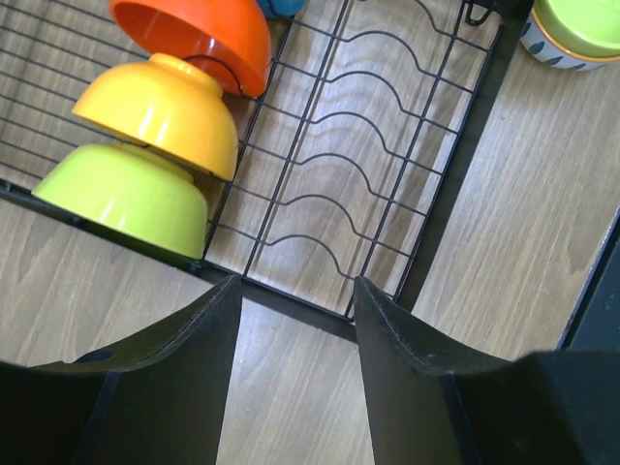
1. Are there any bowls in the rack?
Yes, there are.
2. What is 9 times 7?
It's 63.
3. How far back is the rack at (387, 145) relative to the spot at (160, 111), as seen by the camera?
10.7 cm.
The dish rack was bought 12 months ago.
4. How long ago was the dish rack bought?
12 months ago
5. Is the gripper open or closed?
Open
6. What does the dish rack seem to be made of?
Metal
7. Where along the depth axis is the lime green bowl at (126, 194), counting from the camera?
21.8 cm.
